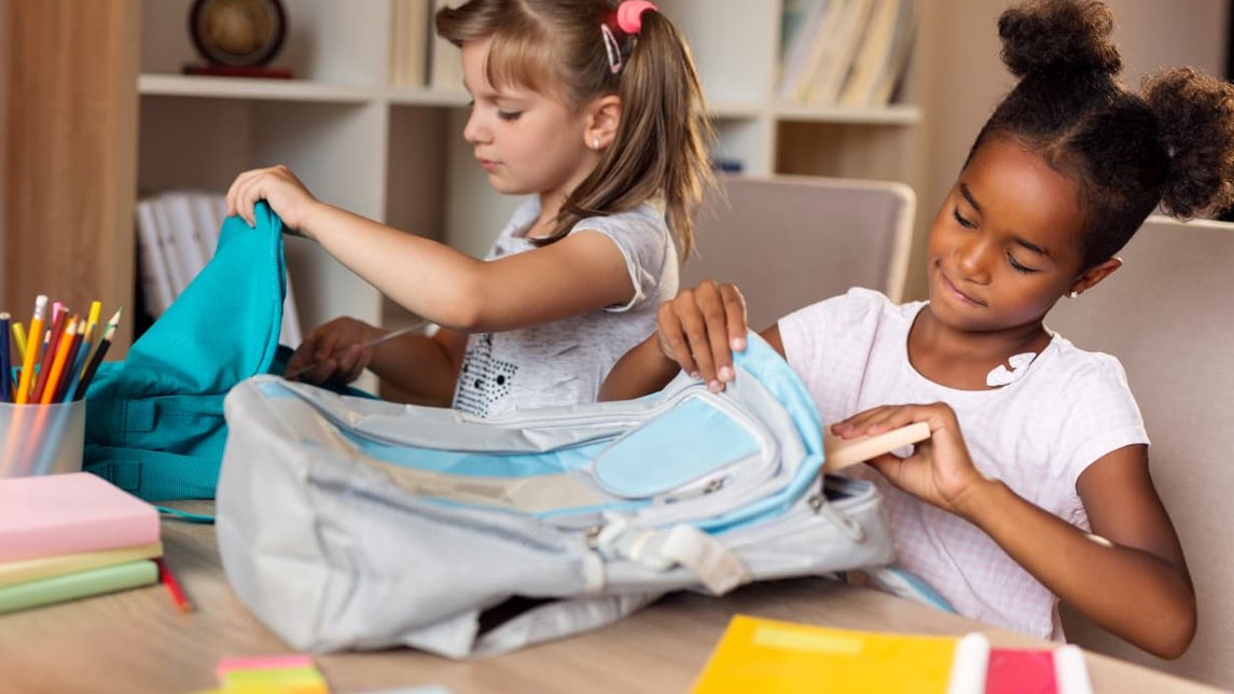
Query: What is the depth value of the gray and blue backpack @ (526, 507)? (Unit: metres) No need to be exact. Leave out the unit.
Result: 1.5
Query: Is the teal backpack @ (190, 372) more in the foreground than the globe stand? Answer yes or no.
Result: Yes
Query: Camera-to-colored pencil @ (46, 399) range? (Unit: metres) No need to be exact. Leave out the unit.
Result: 1.5
